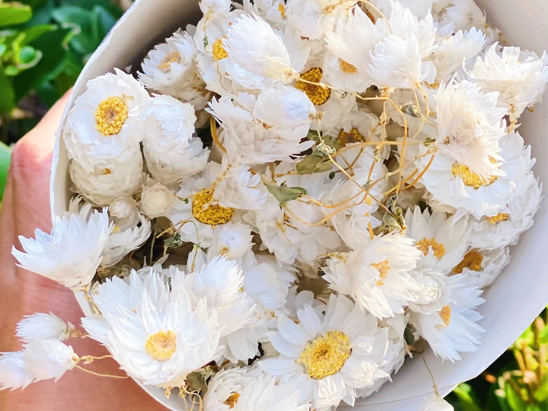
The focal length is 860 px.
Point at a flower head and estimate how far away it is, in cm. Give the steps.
Pixel: (67, 248)
Opposite edges: (21, 267), (110, 226)
Size in the image = sqrt((110 - 21)^2 + (267 - 226)^2) = 98 px
Real size: about 1.8 cm
Distance = focal length * real size / size in the image = 860 * 1.8 / 98 = 15.8 cm
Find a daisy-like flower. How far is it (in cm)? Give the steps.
Pixel: (154, 327)
Opposite edges: (94, 295), (214, 359)
Size in the image = sqrt((214 - 94)^2 + (359 - 295)^2) = 136 px
Real size: about 2.4 cm
Distance = focal length * real size / size in the image = 860 * 2.4 / 136 = 15.2 cm
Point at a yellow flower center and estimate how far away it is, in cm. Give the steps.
Pixel: (325, 354)
Opposite edges: (305, 370), (347, 336)
Size in the image = sqrt((347 - 305)^2 + (370 - 336)^2) = 54 px
Real size: about 1.1 cm
Distance = focal length * real size / size in the image = 860 * 1.1 / 54 = 17.5 cm
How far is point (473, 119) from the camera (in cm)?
14.9
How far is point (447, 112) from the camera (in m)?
0.151
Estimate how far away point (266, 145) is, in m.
0.161
